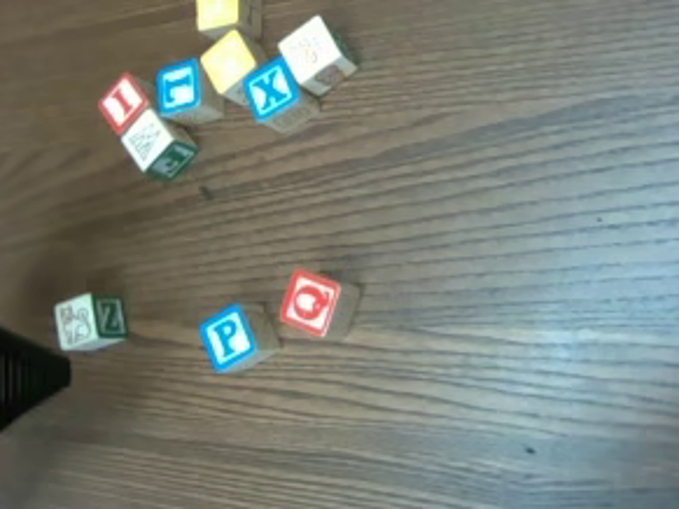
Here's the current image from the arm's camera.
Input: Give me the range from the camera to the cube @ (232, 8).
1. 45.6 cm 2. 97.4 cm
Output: 1
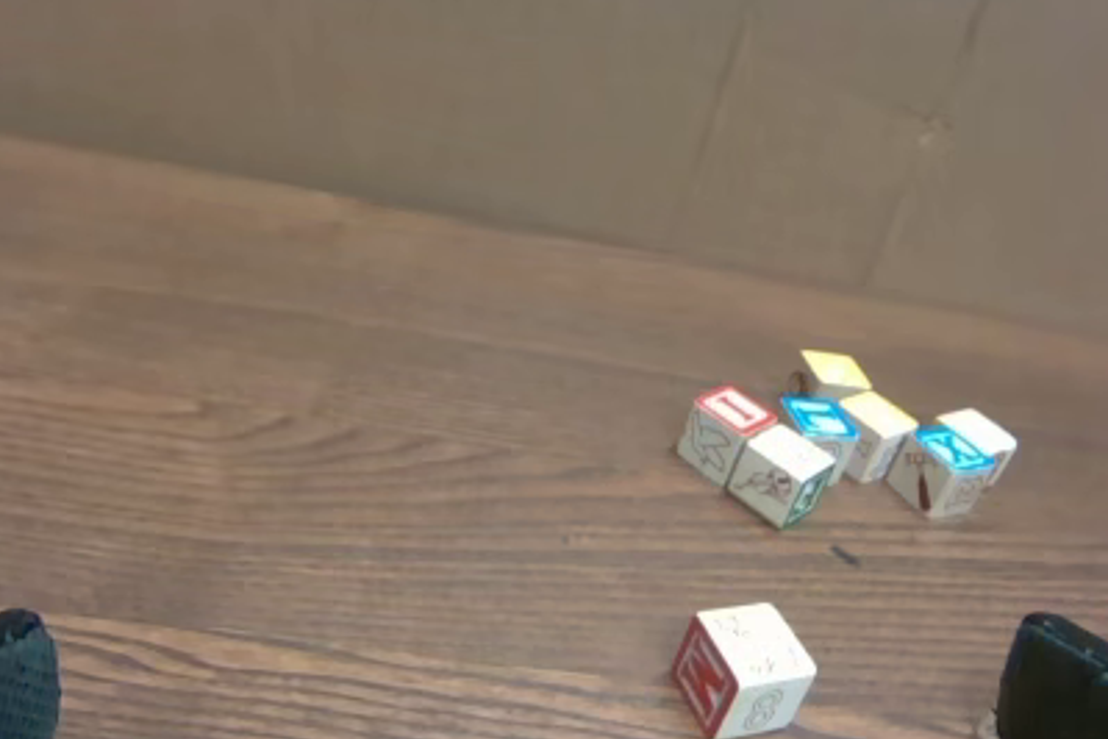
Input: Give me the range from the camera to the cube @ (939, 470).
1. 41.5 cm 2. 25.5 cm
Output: 1
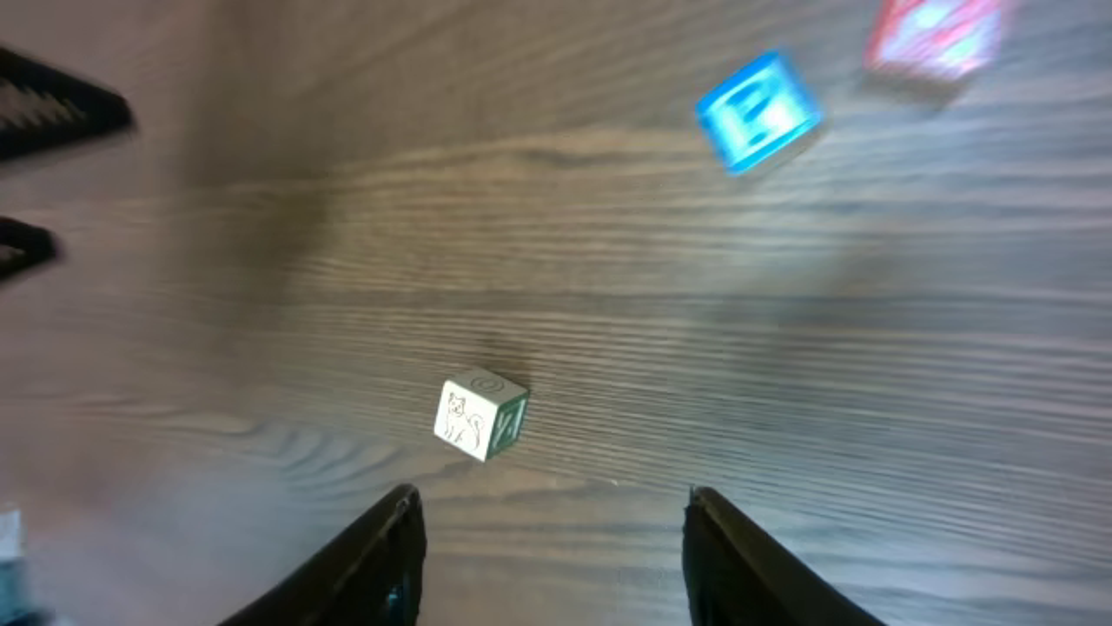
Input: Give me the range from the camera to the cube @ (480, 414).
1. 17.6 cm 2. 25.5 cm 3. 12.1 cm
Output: 2
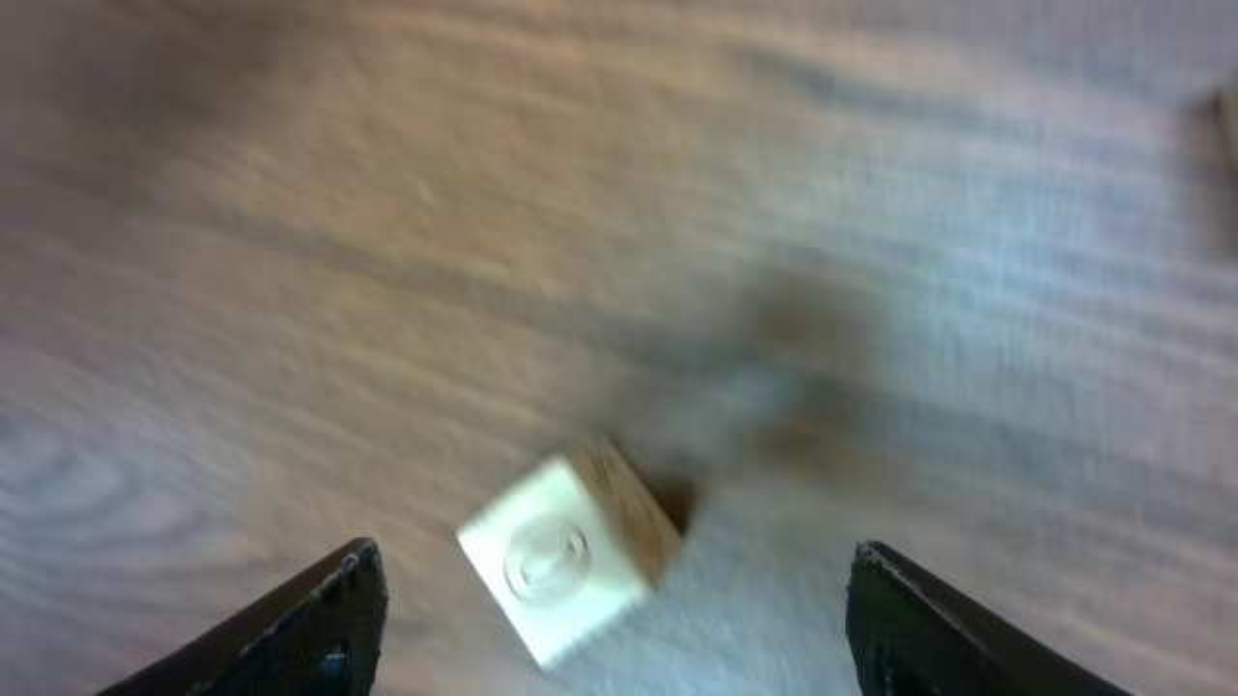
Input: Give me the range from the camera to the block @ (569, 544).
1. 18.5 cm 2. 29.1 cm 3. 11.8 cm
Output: 3
